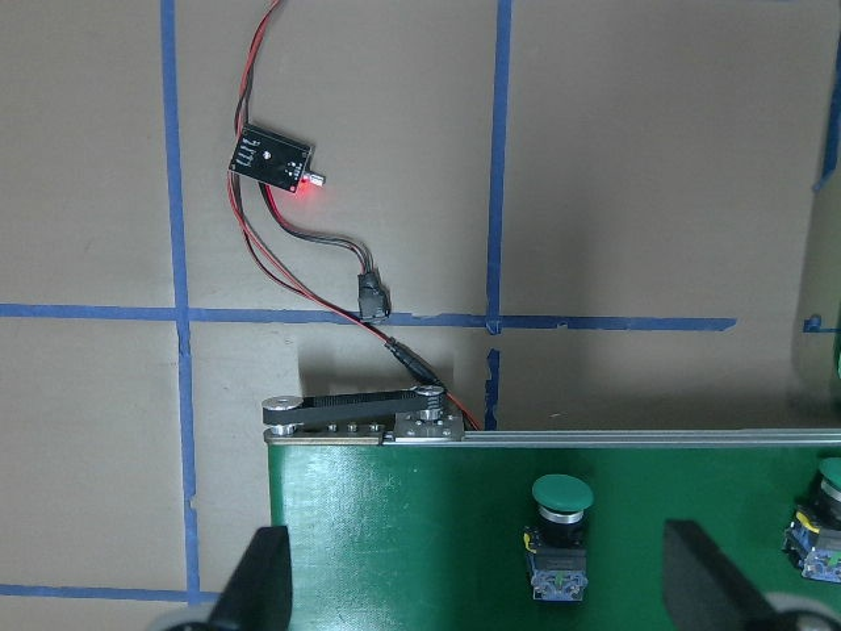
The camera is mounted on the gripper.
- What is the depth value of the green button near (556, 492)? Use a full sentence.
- In camera coordinates, the green button near (556, 492) has a depth of 403mm.
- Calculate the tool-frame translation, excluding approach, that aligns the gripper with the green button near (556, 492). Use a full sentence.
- It's 73mm to the right and 85mm down in the gripper's frame.
